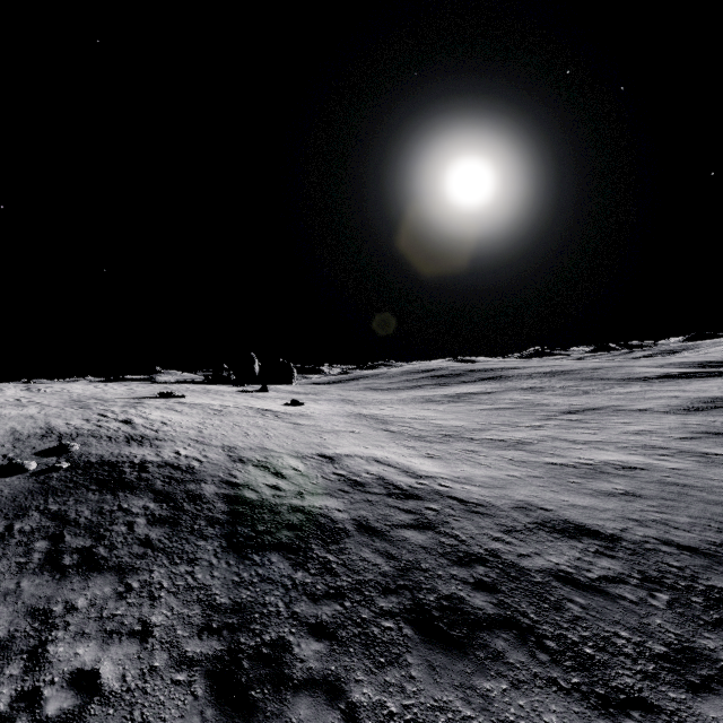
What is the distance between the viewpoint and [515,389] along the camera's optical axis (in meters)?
56.0

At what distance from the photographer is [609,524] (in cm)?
1191

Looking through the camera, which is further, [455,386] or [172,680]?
[455,386]

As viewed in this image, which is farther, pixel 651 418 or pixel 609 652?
pixel 651 418

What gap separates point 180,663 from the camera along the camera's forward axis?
6848 mm

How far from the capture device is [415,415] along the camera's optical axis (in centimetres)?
3547

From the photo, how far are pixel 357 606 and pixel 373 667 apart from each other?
1534 millimetres

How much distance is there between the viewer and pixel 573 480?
52.0 feet

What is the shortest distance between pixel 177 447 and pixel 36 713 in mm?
12099

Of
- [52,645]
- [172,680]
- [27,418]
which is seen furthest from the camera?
[27,418]

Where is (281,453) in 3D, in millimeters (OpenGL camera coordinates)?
(-4003, -4628, -18172)

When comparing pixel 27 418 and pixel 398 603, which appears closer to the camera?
pixel 398 603

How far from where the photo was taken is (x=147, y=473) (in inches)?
564

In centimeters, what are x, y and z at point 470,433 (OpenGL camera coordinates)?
(776, -511, -2573)

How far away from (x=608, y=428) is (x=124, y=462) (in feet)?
95.3

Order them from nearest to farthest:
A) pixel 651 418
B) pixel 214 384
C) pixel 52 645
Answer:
pixel 52 645 → pixel 651 418 → pixel 214 384

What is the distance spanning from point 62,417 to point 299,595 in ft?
63.0

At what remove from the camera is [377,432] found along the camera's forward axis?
83.5ft

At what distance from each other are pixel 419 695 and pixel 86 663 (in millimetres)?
6137

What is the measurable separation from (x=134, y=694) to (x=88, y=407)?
76.5ft

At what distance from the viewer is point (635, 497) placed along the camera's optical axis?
13.9 m

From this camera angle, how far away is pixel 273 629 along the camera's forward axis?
7.71 meters

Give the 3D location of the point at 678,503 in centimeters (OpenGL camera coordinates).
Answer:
(1157, -518, -1320)
